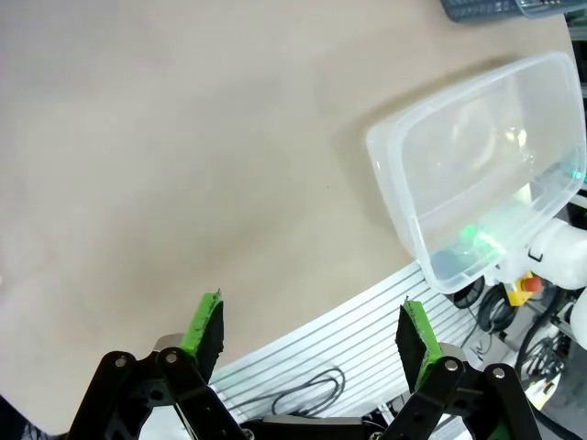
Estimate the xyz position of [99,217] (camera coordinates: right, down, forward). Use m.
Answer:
(-0.212, -0.008, 0.322)

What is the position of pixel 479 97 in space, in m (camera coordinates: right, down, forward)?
(0.255, -0.175, 0.385)

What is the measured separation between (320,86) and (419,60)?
0.135 meters

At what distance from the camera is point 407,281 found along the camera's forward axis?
2.112 feet

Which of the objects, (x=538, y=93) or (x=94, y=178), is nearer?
(x=94, y=178)

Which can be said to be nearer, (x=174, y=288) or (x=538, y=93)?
(x=174, y=288)

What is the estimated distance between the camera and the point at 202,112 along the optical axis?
0.316 m

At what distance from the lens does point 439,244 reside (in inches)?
17.38

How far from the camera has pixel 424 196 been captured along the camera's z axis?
0.410 metres

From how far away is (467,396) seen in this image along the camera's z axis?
0.090 m

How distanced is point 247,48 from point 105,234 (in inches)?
9.88

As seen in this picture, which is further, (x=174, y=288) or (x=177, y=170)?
(x=174, y=288)

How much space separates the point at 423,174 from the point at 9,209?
51.3 centimetres

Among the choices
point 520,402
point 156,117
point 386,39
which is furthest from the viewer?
point 386,39

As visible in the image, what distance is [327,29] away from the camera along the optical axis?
31.6cm

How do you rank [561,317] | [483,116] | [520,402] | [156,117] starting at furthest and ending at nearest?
[561,317]
[483,116]
[156,117]
[520,402]

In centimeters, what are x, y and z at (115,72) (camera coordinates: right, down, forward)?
(-18.1, -15.4, 27.9)

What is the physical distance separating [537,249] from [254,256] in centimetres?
49.4

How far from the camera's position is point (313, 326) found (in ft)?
2.040

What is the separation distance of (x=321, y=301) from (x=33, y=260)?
0.371 metres

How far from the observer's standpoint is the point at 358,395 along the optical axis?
719 mm

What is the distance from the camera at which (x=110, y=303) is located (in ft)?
1.162

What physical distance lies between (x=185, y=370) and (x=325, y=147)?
303 mm
